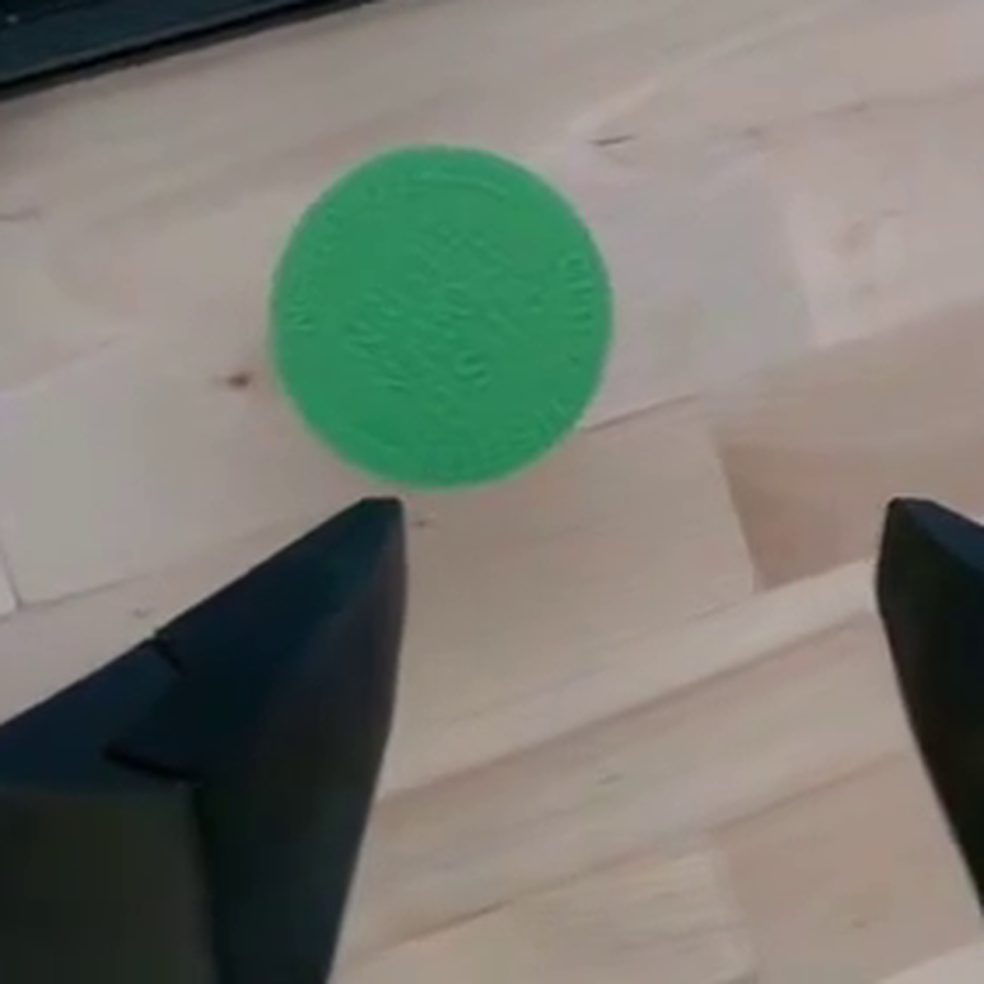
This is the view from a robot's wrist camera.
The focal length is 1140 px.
Query: To grasp the green bottle, what opening width is needed, in mm? Tell me briefly.
Result: Probably around 44 millimetres.
Query: Give me the range from the camera to the green bottle. I need it in mm. Tell me briefly.
Result: Looks like 145 millimetres.
